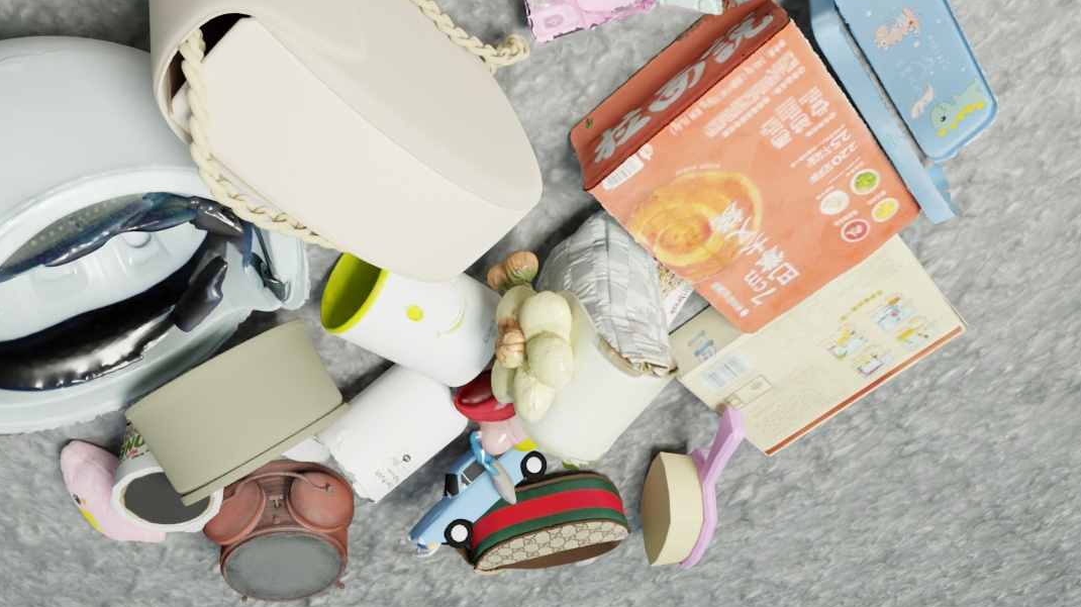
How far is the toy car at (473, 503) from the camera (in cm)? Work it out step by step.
Edges: (411, 541), (531, 442)
True size ≈ 13.2 cm
Size in the image = √((531 − 411)² + (541 − 442)²) = 156 px
Focal length ≈ 930 px
Depth = focal length × true size / size in the image = 930 × 13.2 / 156 = 78.7 cm
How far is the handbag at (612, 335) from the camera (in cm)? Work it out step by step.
Edges: (678, 279), (534, 440)
True size ≈ 15.1 cm
Size in the image = √((678 − 534)² + (440 − 279)²) = 216 px
Depth = focal length × true size / size in the image = 930 × 15.1 / 216 = 65.0 cm
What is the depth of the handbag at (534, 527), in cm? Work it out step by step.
Edges: (461, 551), (626, 521)
True size ≈ 16.3 cm
Size in the image = √((626 − 461)² + (551 − 521)²) = 168 px
Depth = focal length × true size / size in the image = 930 × 16.3 / 168 = 90.2 cm
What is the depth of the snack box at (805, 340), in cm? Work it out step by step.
Edges: (697, 398), (917, 258)
True size ≈ 22.1 cm
Size in the image = √((917 − 697)² + (398 − 258)²) = 261 px
Depth = focal length × true size / size in the image = 930 × 22.1 / 261 = 78.7 cm
